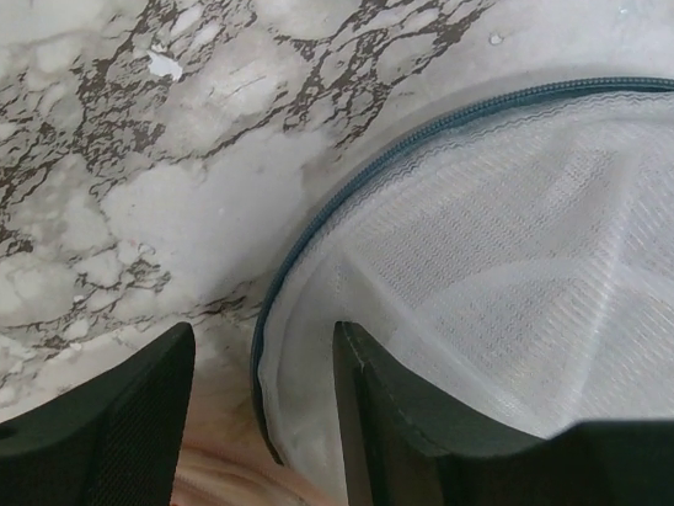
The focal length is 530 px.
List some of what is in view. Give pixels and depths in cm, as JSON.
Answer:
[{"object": "lid", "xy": [563, 285], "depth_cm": 14.2}]

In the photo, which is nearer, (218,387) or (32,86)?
(32,86)

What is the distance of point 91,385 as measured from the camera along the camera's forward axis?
0.304 feet

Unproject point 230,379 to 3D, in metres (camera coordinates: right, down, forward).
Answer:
(-0.033, 0.040, 0.164)

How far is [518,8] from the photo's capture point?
124 mm

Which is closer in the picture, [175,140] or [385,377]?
[385,377]

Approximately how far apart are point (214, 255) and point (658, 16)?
120mm

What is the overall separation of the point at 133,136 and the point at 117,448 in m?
0.09

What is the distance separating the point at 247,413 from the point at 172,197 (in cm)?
7.2

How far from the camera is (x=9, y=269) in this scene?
152 mm

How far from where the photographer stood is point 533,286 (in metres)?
0.14

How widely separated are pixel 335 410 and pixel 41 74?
0.12 m

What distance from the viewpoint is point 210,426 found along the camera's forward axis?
167mm

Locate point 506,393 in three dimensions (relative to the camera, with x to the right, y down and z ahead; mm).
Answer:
(47, 39, 153)

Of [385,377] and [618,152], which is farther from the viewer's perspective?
[618,152]

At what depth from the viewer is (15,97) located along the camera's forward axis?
0.436 ft

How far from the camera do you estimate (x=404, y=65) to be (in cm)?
12.9

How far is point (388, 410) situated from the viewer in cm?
8.4
